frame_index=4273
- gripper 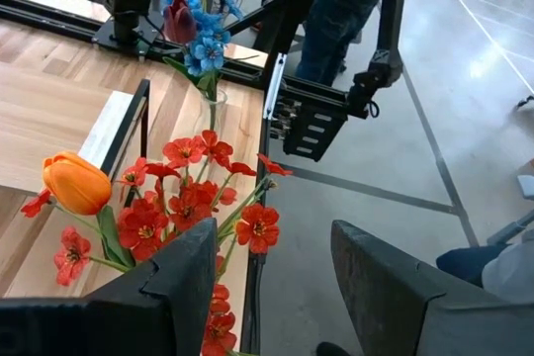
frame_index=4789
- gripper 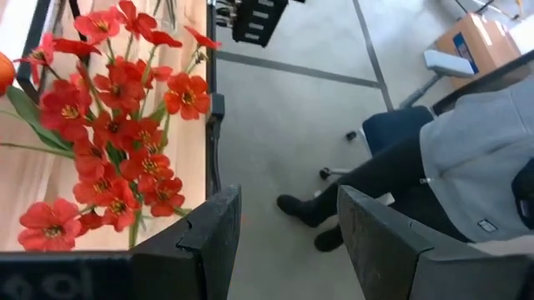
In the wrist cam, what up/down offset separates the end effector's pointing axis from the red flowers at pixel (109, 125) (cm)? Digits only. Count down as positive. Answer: -0.6
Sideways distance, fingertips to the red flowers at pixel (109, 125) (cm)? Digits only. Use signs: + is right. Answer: -13.0
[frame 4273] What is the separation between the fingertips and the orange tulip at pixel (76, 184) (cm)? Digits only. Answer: 14.5
